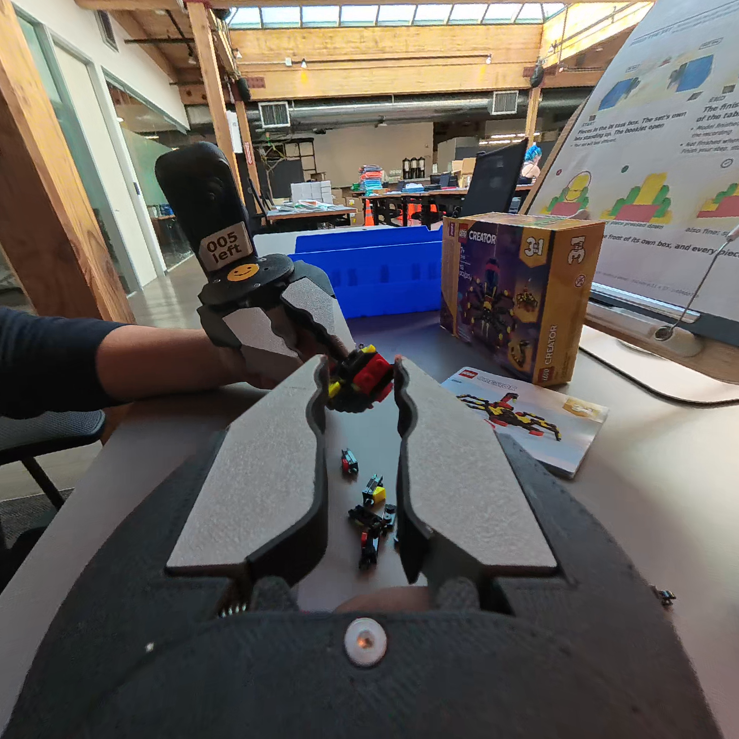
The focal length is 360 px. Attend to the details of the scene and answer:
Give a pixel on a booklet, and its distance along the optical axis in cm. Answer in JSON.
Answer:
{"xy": [533, 419], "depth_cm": 29.6}

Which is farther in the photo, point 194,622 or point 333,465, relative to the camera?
point 333,465

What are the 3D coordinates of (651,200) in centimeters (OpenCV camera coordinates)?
(24.1, -14.3, 32.7)

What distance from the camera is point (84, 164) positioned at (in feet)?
12.755

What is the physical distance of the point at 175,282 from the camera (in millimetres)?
4758

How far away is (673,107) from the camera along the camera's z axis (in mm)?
337

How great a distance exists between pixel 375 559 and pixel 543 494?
0.138m

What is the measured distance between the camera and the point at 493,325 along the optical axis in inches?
15.15

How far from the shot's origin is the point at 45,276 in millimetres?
958

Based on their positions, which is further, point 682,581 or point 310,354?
point 310,354

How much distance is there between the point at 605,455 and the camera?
10.13 inches

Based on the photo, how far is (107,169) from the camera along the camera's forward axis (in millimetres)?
4230

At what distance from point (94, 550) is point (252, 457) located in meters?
0.202

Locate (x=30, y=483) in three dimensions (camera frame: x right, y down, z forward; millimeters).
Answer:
(-1293, 441, 1321)

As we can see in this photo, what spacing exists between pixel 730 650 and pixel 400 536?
17.9 cm

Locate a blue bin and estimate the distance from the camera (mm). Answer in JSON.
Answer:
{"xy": [370, 270], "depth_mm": 529}

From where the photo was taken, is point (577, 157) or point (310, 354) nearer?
point (310, 354)

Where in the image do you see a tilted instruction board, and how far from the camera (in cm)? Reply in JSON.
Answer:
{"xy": [701, 172], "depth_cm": 29.8}

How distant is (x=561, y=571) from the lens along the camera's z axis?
6.1cm

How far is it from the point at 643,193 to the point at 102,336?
51.8 centimetres

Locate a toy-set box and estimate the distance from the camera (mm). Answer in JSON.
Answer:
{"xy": [520, 298], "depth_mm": 335}
